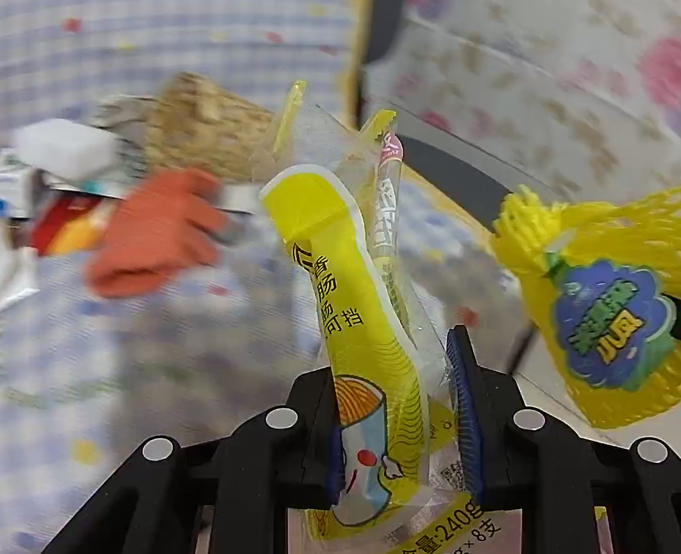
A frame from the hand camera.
Prompt: Camera-to-yellow sausage wrapper at [359, 358] range? (in millimetres) Reply in plain English.
Response: Estimated at 87 millimetres.

Prompt: Give the depth of the spot at [129, 149] relative to the camera. (in millimetres) Reply in plain English.
Response: Somewhere near 371 millimetres.

Prompt: Estimate depth: the spot at [63, 120]. (in millimetres) Reply in plain English.
Response: Roughly 339 millimetres from the viewpoint.

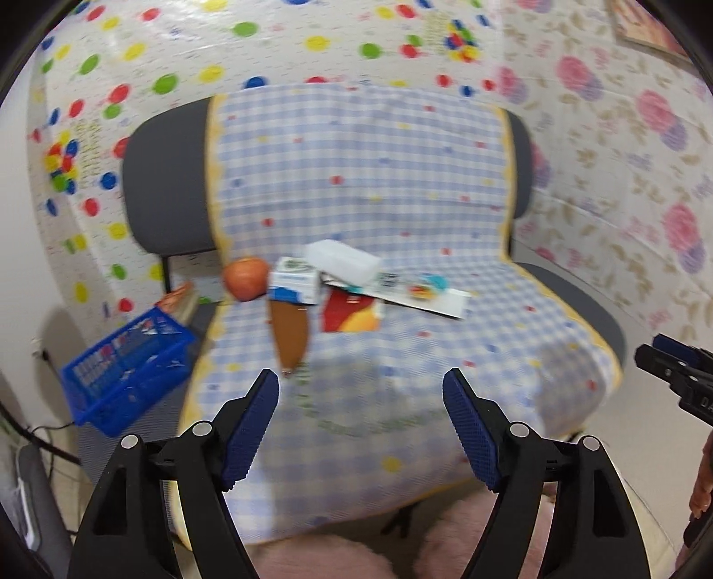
Prompt: Camera-to-brown cone-shaped wrapper at [292, 332] range? (in millimetres) Reply in plain English.
Response: Estimated at 331 millimetres.

Prompt: Give the depth of the red-yellow packet at [352, 314] relative to the camera. (in millimetres) Reply in plain English.
Response: Somewhere near 343 millimetres.

Prompt: Estimate depth: the spot at [226, 156]. (in millimetres) Reply in plain English.
Response: Roughly 353 millimetres from the viewpoint.

